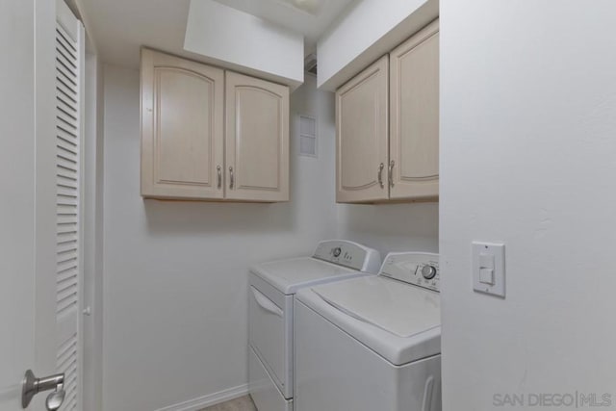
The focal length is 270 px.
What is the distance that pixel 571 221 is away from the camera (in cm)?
49

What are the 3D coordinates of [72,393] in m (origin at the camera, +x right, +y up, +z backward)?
(-0.93, -0.74, -1.05)

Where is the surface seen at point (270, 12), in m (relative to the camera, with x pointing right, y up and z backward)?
(-0.22, 1.14, -1.58)

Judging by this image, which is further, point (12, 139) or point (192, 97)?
point (192, 97)

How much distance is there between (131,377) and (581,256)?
2193 mm

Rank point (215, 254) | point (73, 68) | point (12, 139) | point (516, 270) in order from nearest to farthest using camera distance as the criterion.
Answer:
point (12, 139) → point (516, 270) → point (73, 68) → point (215, 254)

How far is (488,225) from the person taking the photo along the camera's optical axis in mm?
619

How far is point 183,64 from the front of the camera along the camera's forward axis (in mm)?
1522

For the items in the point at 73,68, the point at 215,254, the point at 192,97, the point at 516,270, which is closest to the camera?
the point at 516,270

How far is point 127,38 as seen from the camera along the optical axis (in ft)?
4.47

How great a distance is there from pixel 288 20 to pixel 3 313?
1834 mm

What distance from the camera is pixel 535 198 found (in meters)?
0.54

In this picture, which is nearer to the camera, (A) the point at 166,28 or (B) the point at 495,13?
(B) the point at 495,13

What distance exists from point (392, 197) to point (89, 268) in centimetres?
157

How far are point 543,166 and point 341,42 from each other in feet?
4.77

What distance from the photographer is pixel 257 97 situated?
1729 mm

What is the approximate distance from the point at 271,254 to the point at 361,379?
1331 mm

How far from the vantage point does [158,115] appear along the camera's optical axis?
58.1 inches

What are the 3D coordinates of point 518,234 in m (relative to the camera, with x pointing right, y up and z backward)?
(0.45, -0.06, -0.56)

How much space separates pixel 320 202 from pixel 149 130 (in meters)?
1.36

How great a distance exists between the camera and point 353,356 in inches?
34.0

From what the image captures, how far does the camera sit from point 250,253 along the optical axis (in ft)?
6.55

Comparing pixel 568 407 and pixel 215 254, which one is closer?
pixel 568 407
